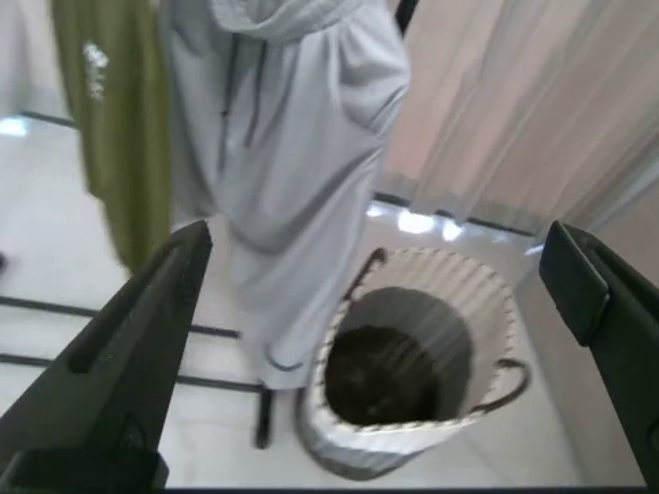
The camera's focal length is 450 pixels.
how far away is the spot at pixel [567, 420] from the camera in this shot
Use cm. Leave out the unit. 129.7
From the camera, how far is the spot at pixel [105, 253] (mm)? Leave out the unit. 1259
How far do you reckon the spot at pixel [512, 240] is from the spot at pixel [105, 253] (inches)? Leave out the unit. 61.7
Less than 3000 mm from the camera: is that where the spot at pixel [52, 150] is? yes
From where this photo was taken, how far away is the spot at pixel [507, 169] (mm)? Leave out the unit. 1660
